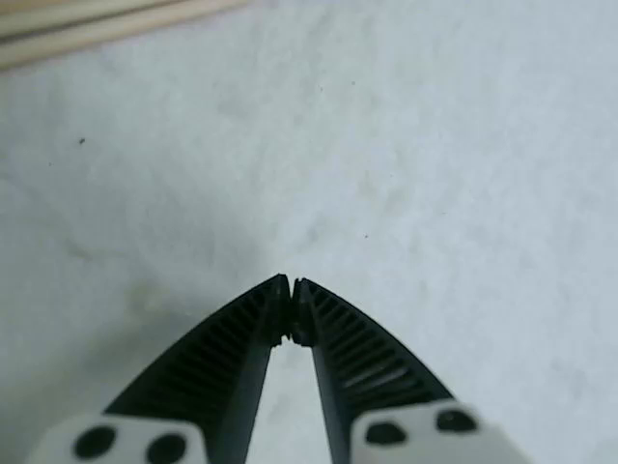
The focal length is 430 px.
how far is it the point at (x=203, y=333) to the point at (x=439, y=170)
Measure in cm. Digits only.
12.1

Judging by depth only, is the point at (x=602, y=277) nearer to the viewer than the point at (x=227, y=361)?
Nope

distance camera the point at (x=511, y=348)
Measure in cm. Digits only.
18.5

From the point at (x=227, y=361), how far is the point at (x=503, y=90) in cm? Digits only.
17.3

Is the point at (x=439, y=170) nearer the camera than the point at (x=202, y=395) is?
Nope

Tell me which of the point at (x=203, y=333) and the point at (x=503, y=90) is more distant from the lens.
point at (x=503, y=90)

